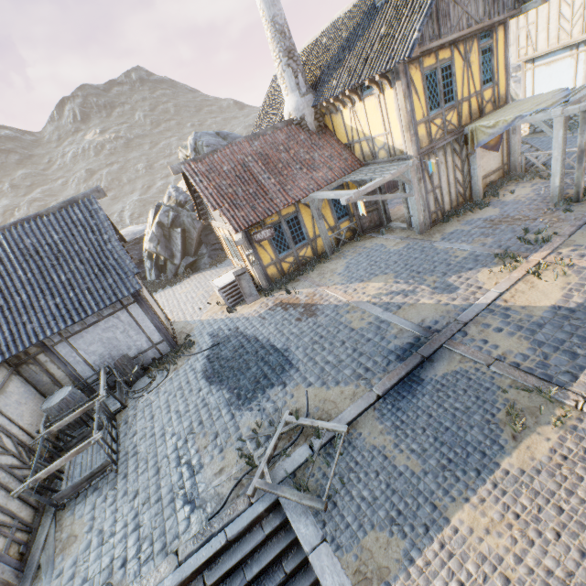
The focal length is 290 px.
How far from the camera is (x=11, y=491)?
655 cm

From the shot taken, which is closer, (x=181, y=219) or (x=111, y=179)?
(x=181, y=219)

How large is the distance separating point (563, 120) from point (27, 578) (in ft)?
57.3

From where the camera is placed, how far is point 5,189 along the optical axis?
6425 centimetres

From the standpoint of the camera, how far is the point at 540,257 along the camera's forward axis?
8047 millimetres

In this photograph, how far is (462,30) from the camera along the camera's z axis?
9.84 metres

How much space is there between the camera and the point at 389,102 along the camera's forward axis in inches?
406

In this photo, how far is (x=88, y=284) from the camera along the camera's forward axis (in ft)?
29.9

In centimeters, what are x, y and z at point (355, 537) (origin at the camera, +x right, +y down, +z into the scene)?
(95, 369, 443)

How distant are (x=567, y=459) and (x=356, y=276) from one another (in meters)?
7.52

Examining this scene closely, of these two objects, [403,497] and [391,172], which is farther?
[391,172]

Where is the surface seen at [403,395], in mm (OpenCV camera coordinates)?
(2317, 2144, 6152)

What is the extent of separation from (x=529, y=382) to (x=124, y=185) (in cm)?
7129

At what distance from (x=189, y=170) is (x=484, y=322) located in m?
11.4

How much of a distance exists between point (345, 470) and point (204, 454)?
332 centimetres

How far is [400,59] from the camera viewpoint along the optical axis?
28.5ft

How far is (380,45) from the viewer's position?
9711mm

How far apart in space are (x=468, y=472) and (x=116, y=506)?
7075mm

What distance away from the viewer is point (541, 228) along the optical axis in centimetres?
917

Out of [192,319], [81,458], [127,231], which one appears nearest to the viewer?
[81,458]

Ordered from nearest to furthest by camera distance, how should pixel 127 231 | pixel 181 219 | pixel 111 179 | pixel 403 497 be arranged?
pixel 403 497 → pixel 181 219 → pixel 127 231 → pixel 111 179

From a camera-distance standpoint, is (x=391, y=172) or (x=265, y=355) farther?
(x=391, y=172)

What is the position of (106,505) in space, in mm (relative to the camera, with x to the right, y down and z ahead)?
(-4131, 4720, 6496)
